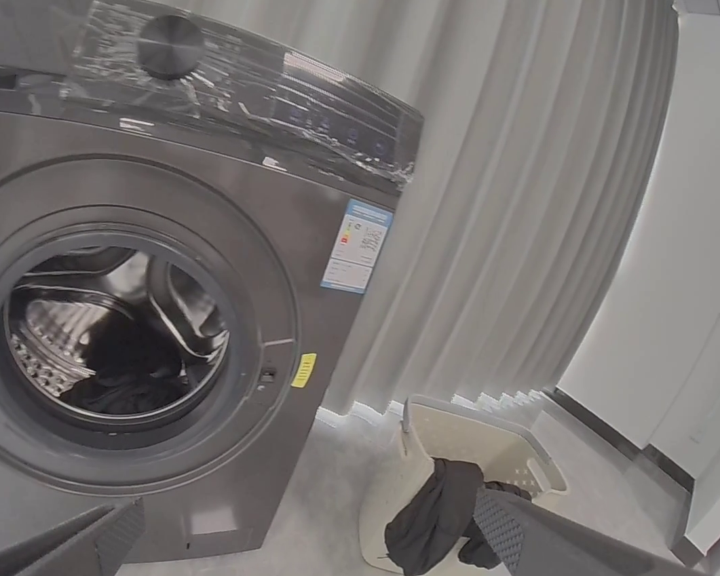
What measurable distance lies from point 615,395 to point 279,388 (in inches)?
95.17

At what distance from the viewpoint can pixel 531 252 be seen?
146.5 cm

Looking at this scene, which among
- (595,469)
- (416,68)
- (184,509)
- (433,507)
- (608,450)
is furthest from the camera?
(608,450)

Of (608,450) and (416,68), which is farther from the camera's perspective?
(608,450)

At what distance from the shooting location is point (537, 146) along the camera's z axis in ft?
3.836

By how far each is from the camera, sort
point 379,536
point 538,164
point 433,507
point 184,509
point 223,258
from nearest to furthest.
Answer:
point 223,258 → point 184,509 → point 433,507 → point 379,536 → point 538,164

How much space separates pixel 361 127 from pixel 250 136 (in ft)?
0.402

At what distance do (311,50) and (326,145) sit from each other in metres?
0.528

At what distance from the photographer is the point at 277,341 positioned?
432 mm

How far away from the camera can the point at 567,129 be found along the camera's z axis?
1.249 m

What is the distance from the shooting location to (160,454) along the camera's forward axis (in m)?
0.405

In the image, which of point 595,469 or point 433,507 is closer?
point 433,507

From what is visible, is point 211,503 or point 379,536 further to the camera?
point 379,536

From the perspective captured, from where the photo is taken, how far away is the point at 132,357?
609 mm

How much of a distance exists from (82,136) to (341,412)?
1.115 m

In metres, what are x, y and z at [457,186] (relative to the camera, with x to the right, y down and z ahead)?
(0.314, -0.324, 1.109)

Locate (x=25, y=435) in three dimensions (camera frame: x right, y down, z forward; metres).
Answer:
(-0.413, 0.180, 0.293)

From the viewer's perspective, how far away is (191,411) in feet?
1.466

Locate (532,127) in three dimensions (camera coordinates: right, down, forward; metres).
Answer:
(0.612, -0.564, 1.148)

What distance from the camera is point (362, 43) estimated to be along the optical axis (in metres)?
0.772

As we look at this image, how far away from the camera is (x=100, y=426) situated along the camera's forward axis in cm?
39.6

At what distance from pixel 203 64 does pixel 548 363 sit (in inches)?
90.81

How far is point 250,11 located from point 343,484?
3.868 ft
